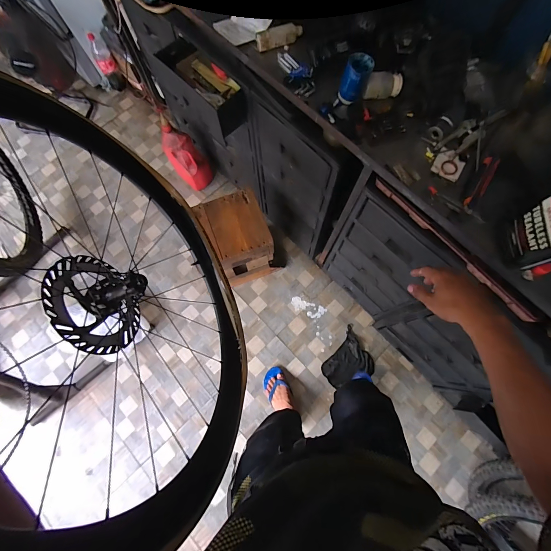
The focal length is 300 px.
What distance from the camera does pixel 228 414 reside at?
1.797 feet

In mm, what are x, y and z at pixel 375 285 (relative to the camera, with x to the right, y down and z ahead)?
(397, 38, 1178)

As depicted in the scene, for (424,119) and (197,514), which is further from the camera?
(424,119)

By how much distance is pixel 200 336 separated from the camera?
142.4 centimetres

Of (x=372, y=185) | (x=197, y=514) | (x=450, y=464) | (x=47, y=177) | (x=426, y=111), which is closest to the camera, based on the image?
(x=197, y=514)

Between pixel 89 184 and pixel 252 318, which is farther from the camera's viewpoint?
pixel 89 184

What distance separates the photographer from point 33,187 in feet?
5.081

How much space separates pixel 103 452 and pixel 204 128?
152.7cm

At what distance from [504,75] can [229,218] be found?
86.9cm

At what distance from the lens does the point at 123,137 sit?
1.680m

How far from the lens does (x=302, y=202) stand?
3.717 feet

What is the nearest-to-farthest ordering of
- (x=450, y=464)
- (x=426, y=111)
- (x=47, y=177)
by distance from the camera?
(x=426, y=111) → (x=450, y=464) → (x=47, y=177)

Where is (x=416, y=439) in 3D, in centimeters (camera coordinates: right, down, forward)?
(61.4, 71.1, 128.4)

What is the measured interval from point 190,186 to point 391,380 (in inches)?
55.33

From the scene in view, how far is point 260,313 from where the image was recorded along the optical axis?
1.429 m

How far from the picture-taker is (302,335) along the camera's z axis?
1.386 meters

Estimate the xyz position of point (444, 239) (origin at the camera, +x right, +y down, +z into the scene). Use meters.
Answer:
(0.392, -0.084, 0.685)

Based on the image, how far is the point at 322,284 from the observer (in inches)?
58.13

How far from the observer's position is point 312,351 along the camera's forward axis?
137.2cm

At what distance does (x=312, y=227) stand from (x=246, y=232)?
28.1 centimetres

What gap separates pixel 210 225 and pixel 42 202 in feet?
3.491

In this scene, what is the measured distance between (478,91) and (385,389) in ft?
3.738

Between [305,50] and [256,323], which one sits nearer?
[305,50]
